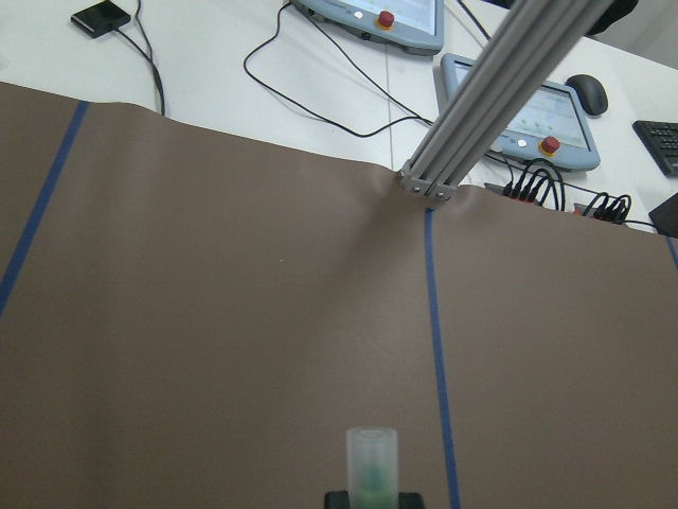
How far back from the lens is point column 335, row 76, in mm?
about 842 mm
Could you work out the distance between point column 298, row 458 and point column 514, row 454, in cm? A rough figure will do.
about 21 cm
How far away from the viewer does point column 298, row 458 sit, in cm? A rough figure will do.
about 41 cm
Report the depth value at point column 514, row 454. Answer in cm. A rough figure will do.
about 47 cm
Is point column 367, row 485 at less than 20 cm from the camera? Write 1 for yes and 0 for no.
1
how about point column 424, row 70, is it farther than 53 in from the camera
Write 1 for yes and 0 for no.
0
